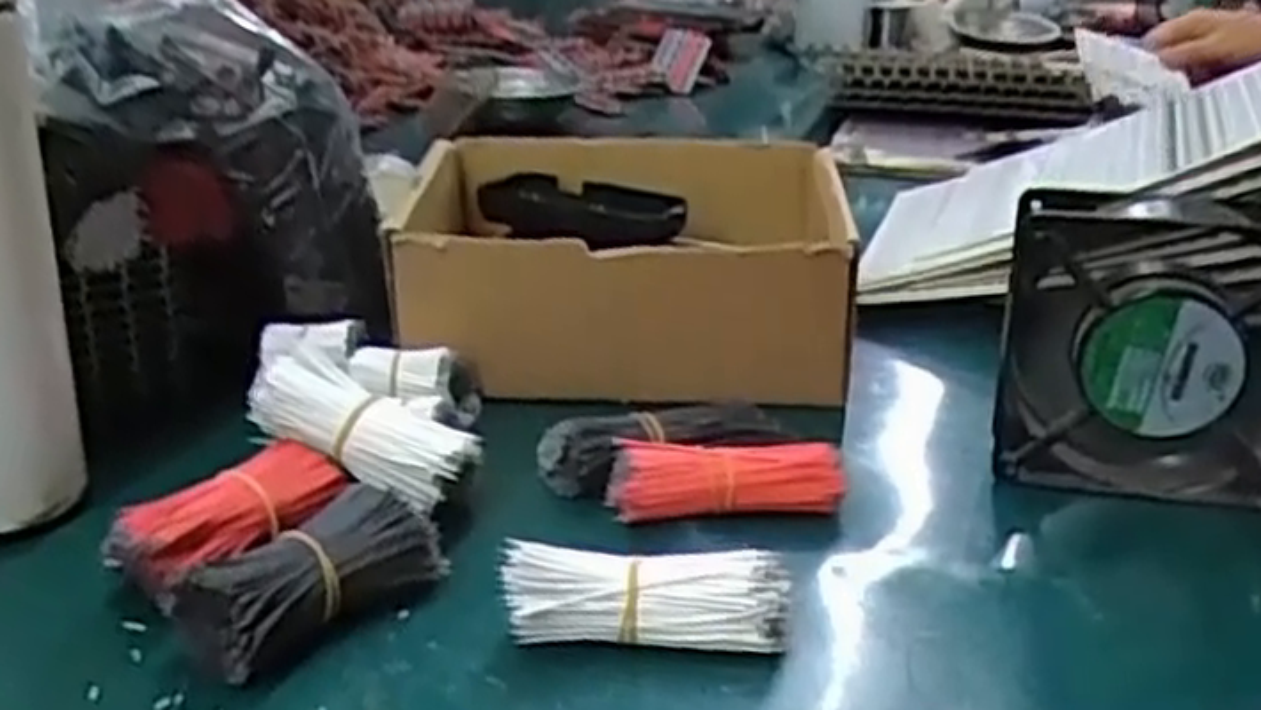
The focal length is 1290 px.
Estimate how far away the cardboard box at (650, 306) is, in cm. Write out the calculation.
Edge pixels: (388, 263), (855, 276)
Real span: about 25.3 cm
Span in pixels = sqrt((855 - 388)^2 + (276 - 263)^2) = 467 px
Distance from the camera = focal length * real span / span in pixels = 1290 * 25.3 / 467 = 69.9 cm
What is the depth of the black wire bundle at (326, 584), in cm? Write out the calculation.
Edge pixels: (188, 644), (427, 517)
Real span: about 9.5 cm
Span in pixels = sqrt((427 - 188)^2 + (644 - 517)^2) = 271 px
Distance from the camera = focal length * real span / span in pixels = 1290 * 9.5 / 271 = 45.2 cm
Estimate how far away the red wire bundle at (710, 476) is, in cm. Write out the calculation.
Edge pixels: (609, 482), (844, 480)
Real span: about 9.5 cm
Span in pixels = sqrt((844 - 609)^2 + (482 - 480)^2) = 235 px
Distance from the camera = focal length * real span / span in pixels = 1290 * 9.5 / 235 = 52.1 cm
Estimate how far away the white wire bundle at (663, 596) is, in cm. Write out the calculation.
Edge pixels: (501, 590), (790, 603)
Real span: about 9.9 cm
Span in pixels = sqrt((790 - 501)^2 + (603 - 590)^2) = 289 px
Distance from the camera = focal length * real span / span in pixels = 1290 * 9.9 / 289 = 44.2 cm
